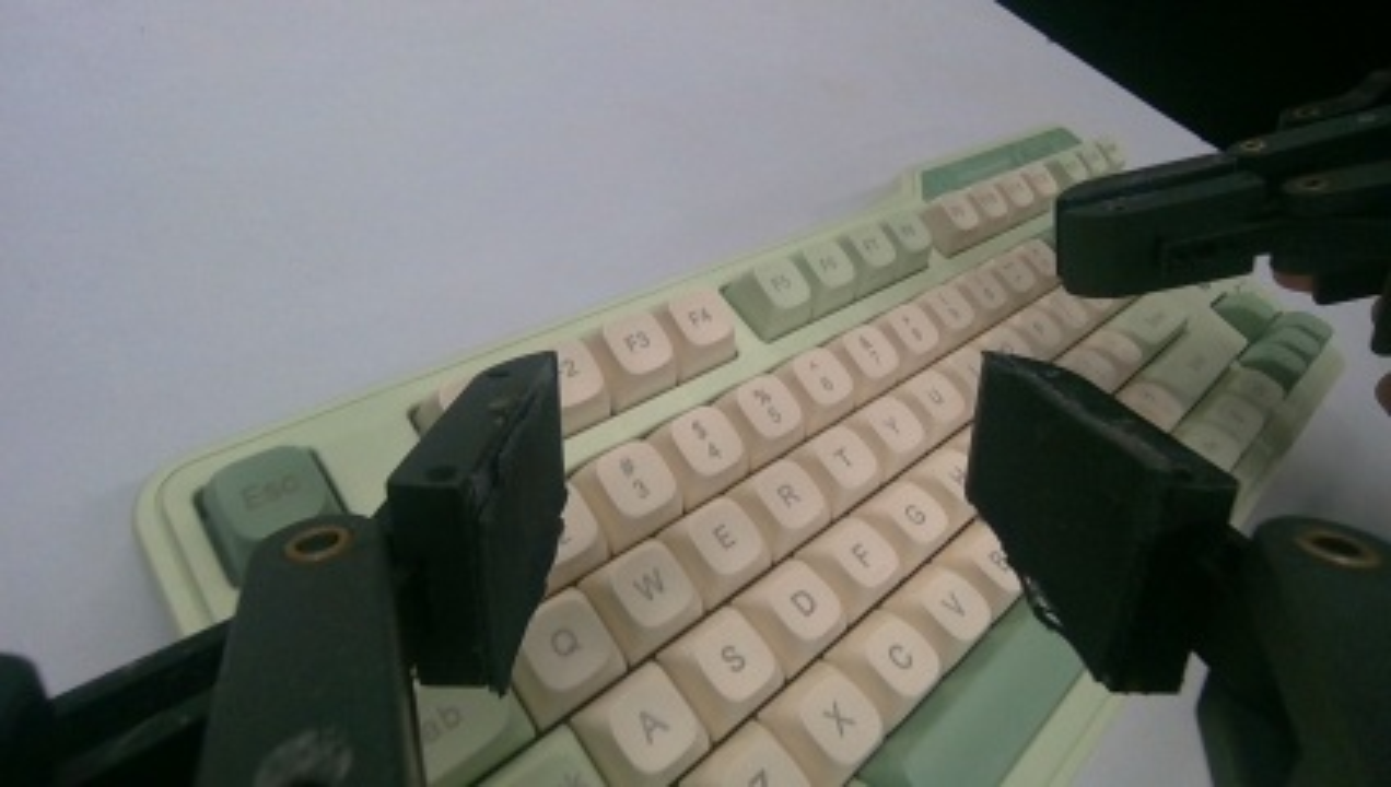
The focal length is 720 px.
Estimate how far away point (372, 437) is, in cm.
13.5
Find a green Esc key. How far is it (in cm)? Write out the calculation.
Location: (273, 490)
Edge pixels: (212, 540), (318, 462)
Span in pixels = sqrt((318 - 212)**2 + (540 - 462)**2) = 132 px
Physical span ~ 2.1 cm
Depth = focal length * physical span / span in pixels = 720 * 2.1 / 132 = 11.5 cm
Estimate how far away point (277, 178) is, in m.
0.214
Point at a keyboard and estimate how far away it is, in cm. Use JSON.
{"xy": [785, 634], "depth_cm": 13.2}
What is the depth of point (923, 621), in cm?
14.2
